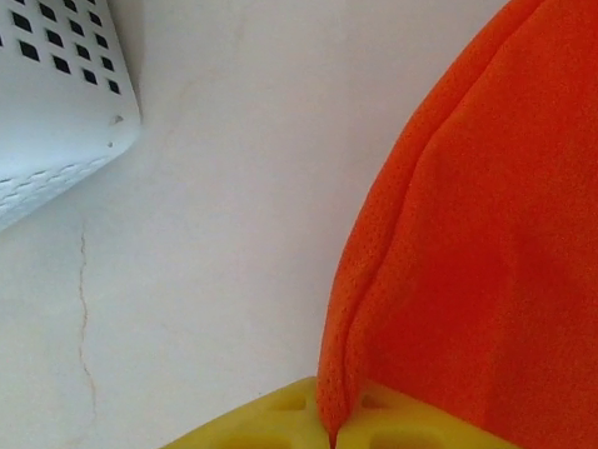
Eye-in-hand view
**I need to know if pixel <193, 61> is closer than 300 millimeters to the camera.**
yes

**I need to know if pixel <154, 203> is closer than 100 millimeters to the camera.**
no

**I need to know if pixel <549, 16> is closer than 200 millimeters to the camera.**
yes

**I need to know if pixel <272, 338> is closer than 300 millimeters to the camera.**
yes

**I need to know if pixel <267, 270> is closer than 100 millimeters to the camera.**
no

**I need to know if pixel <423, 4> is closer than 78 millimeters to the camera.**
no

